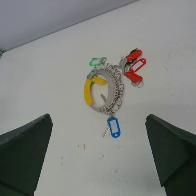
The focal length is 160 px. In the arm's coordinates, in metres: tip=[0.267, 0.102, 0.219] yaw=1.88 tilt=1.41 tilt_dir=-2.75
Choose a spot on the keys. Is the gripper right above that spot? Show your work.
Keys: at (112, 126)
Where the gripper would land: (148, 153)
Error right in the image ≈ -0.071 m
Error up in the image ≈ 0.067 m
Image right, in the arm's axes = (cos(yaw), sin(yaw)) = (cos(1.88), sin(1.88)) = (-0.304, 0.953)
Image up, in the arm's axes = (-sin(yaw), cos(yaw)) = (-0.953, -0.304)
Move = error right × image right + error up × image up = -0.071 × (-0.304, 0.953) + 0.067 × (-0.953, -0.304) = (-0.042, -0.088) m
Goal = tip + move = (0.267, 0.102) + (-0.042, -0.088) = (0.225, 0.014) m
Distance to move = √((-0.042)² + (-0.088)²) = 0.098 m
Lined up (within 0.02 m)? 0.098 ≥ 0.02, so no
